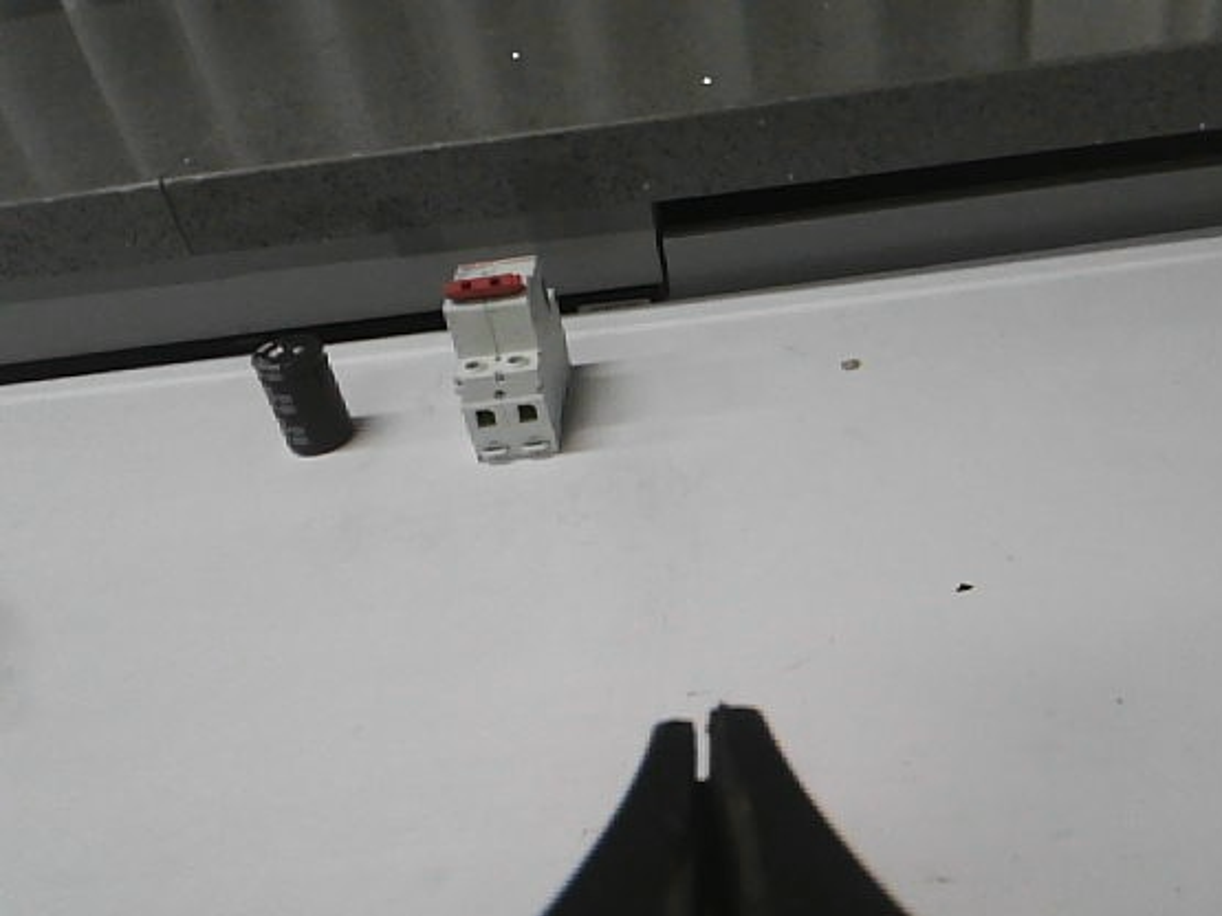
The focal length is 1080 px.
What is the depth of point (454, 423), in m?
0.49
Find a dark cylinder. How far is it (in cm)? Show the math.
Location: (291, 364)
Endpoints: (281, 338), (325, 453)
Apparent size = sqrt((325 - 281)^2 + (453 - 338)^2) = 123 px
Real size ≈ 5.3 cm
Distance from the camera = focal length * real size / apparent size = 1080 * 5.3 / 123 = 46.5 cm
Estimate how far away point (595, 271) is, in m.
0.57
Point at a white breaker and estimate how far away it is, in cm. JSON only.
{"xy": [500, 309], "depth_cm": 43.9}
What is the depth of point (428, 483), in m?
0.46
